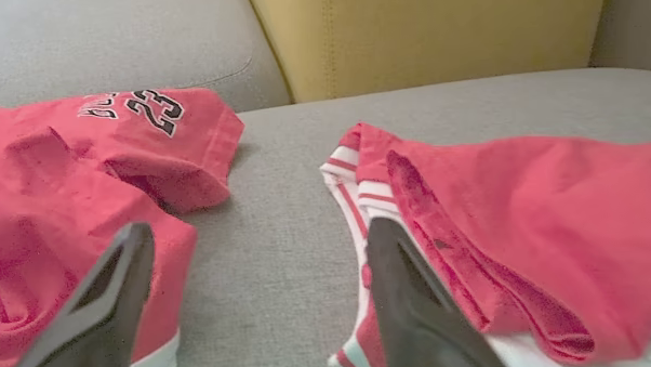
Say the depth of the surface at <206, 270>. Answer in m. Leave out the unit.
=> 0.247
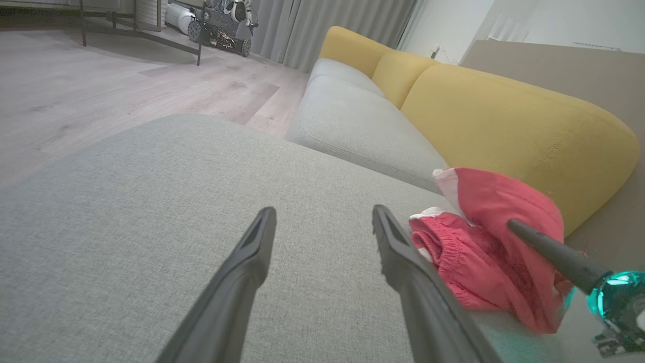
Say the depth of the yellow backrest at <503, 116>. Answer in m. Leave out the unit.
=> 0.759
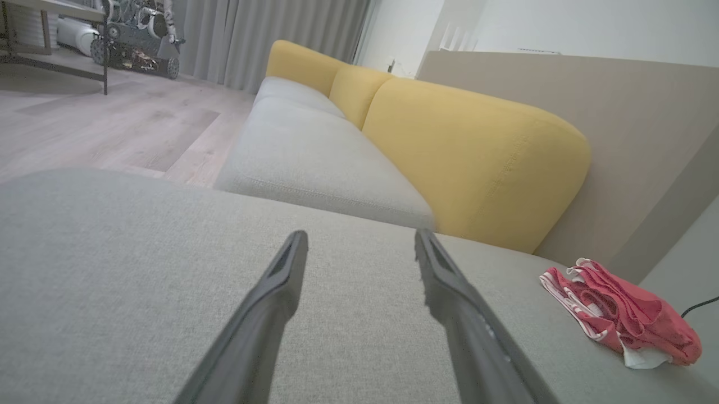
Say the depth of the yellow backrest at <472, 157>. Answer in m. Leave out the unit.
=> 0.750
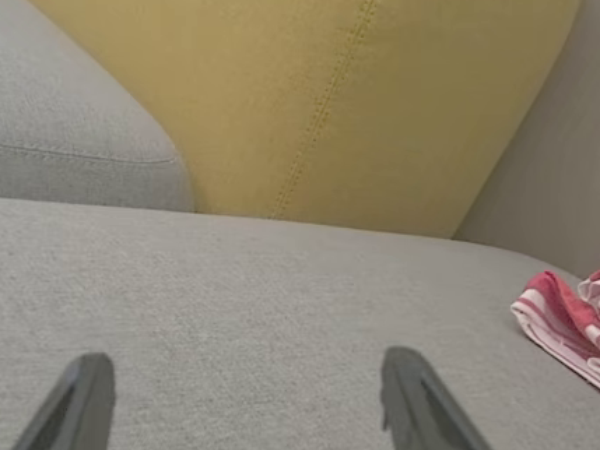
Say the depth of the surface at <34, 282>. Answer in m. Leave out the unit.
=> 0.249
